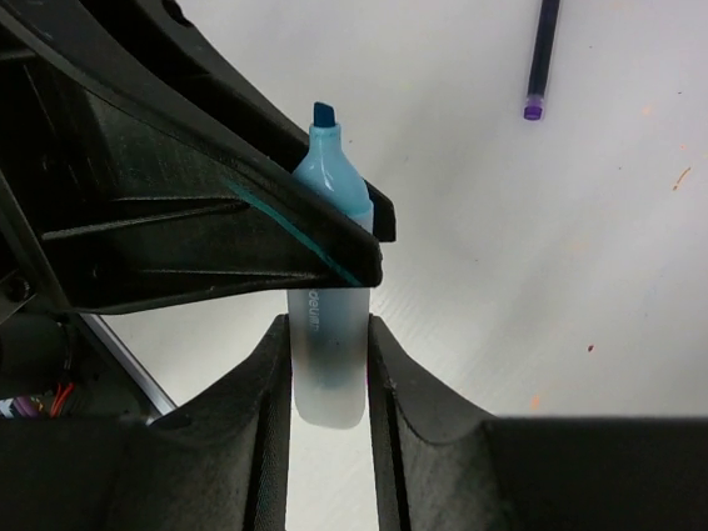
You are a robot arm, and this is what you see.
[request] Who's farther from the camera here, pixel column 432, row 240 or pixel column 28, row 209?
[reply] pixel column 432, row 240
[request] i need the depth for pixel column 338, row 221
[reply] about 11.2 centimetres
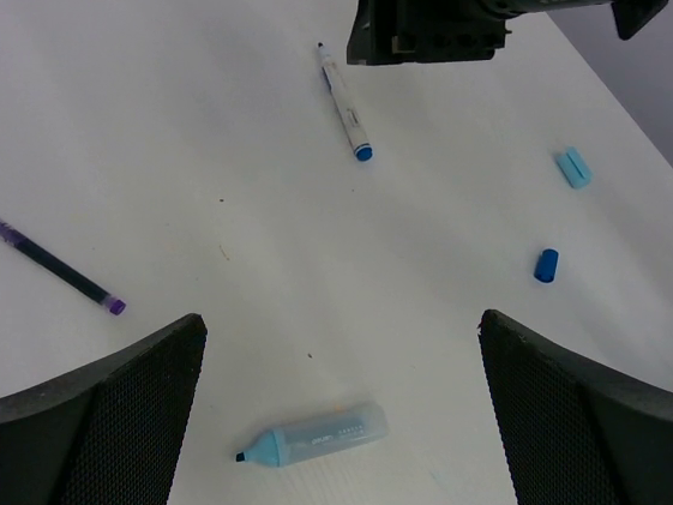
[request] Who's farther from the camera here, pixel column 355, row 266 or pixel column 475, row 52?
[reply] pixel column 355, row 266
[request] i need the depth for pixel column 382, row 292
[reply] about 37.7 centimetres
